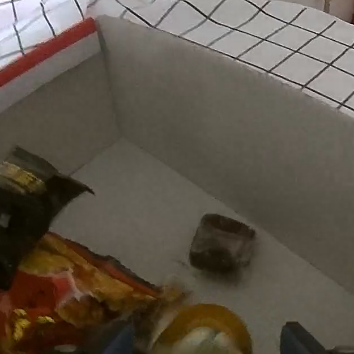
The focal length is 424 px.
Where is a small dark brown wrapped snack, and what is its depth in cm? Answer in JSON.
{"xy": [223, 243], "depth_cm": 23.0}
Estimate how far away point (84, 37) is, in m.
0.236
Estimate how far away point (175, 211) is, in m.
0.270
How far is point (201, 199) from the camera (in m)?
0.274
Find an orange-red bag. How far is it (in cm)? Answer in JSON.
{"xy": [47, 294], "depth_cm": 17.9}
